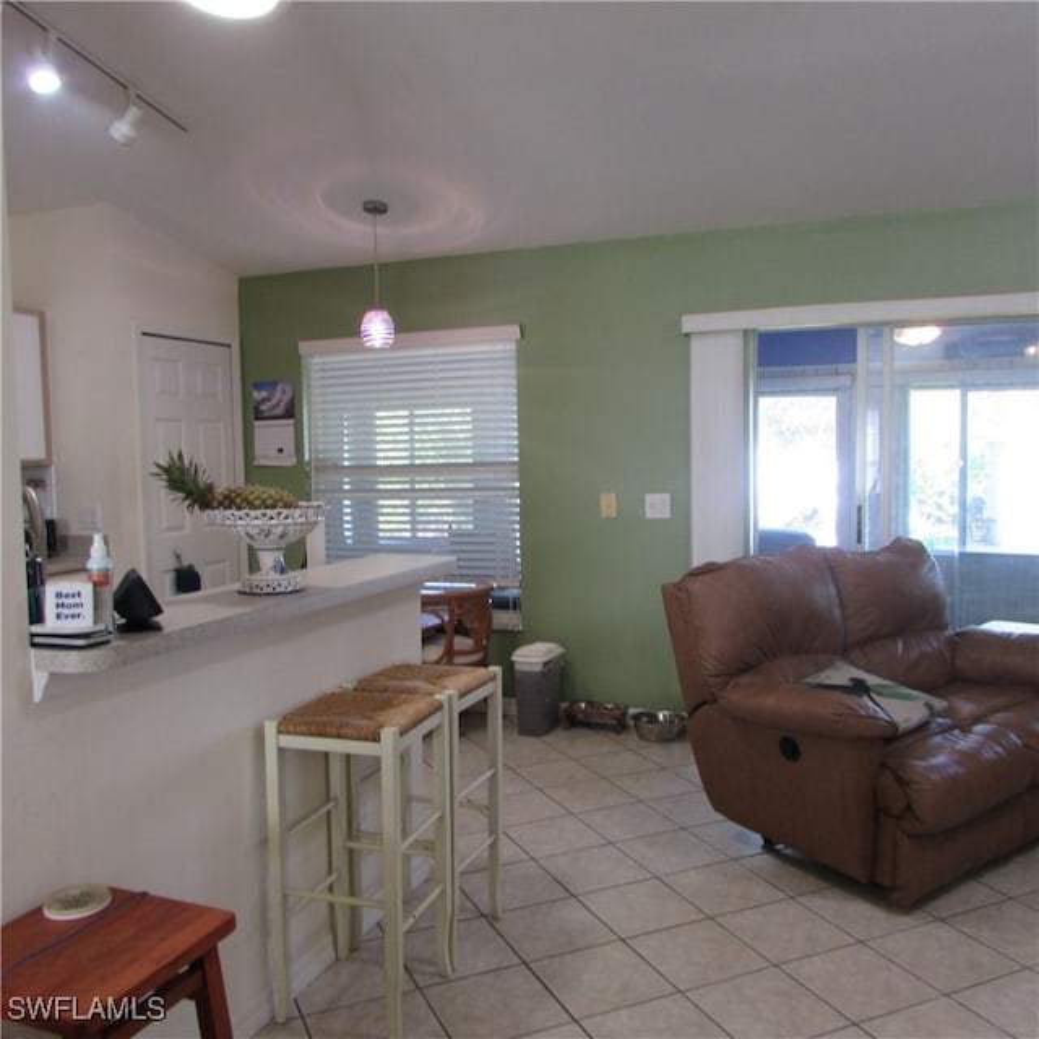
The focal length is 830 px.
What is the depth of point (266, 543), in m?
2.11
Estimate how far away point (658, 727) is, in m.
4.14
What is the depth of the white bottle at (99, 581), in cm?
149.6
